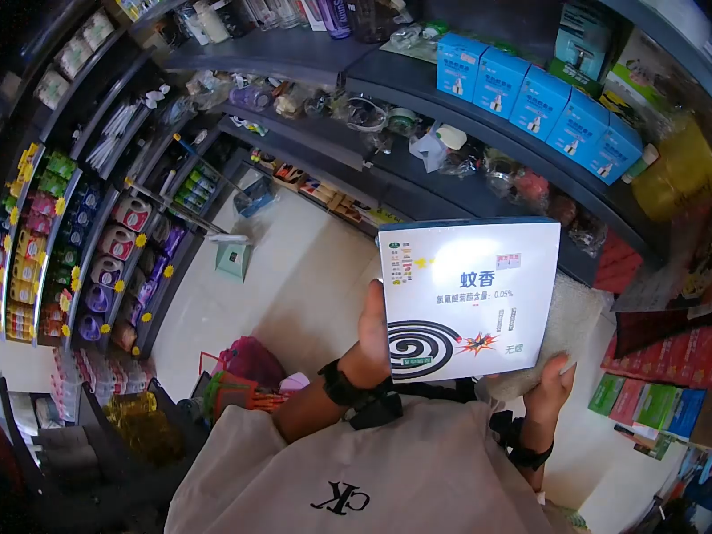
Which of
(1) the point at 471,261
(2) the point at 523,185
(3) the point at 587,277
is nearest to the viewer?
(1) the point at 471,261

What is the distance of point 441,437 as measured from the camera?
25.2cm

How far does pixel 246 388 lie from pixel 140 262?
1411 millimetres

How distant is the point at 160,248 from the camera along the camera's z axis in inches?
62.48

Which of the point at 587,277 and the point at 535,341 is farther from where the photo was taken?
the point at 587,277

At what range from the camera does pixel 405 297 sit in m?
0.209

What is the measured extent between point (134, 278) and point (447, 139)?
2104 mm

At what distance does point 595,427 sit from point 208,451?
6.193ft

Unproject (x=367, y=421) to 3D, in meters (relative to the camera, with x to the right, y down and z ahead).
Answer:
(0.012, 0.186, 0.293)

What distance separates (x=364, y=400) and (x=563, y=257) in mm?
575

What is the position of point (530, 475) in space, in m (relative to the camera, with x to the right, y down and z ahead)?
(0.219, 0.269, 0.221)

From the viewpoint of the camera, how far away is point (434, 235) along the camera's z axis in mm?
190

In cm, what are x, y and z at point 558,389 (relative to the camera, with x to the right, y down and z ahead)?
(19.6, 12.0, 19.4)

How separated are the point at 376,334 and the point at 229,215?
1.849 meters

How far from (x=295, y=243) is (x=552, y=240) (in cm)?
159.8

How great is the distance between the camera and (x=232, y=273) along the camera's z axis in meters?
1.727

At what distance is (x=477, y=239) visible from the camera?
18.6 cm

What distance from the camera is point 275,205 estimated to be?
1621 mm

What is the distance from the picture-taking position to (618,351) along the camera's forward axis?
43.78 inches

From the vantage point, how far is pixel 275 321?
182.4 centimetres

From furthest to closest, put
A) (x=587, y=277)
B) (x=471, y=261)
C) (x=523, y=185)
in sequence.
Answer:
(x=587, y=277) → (x=523, y=185) → (x=471, y=261)
